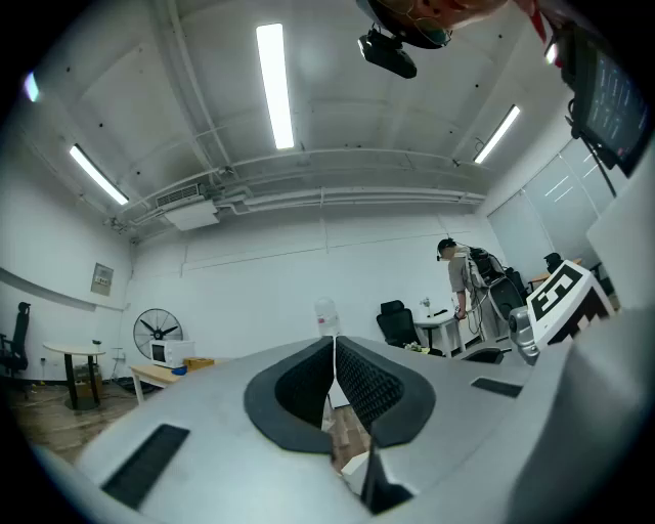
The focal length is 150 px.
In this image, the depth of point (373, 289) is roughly 7 feet.
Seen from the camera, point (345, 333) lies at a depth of 6 feet.
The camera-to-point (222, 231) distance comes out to 8 feet.
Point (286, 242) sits 8 feet from the camera.
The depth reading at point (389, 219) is 9 feet.
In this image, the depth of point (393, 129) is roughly 6 feet.
